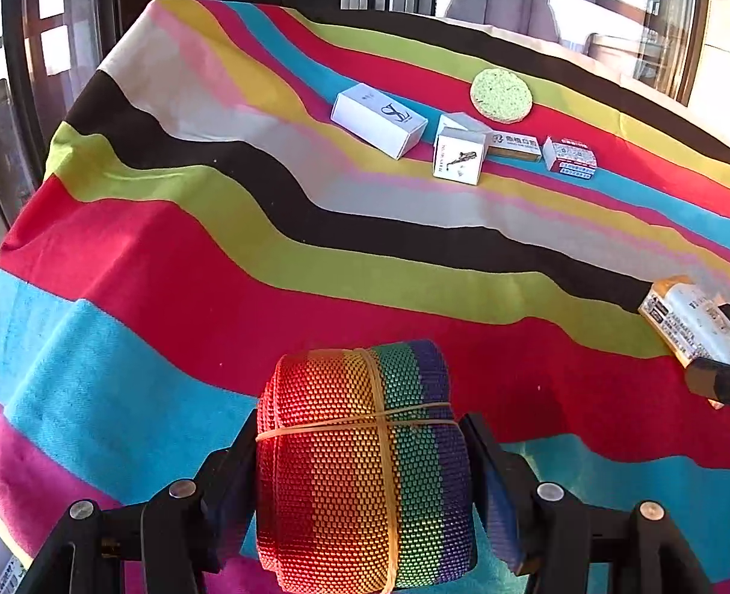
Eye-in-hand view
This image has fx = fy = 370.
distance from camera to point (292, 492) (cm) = 7.8
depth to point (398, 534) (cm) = 7.1
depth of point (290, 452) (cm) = 8.4
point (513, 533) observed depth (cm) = 6.3
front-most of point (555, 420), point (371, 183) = point (555, 420)
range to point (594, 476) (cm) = 11.7
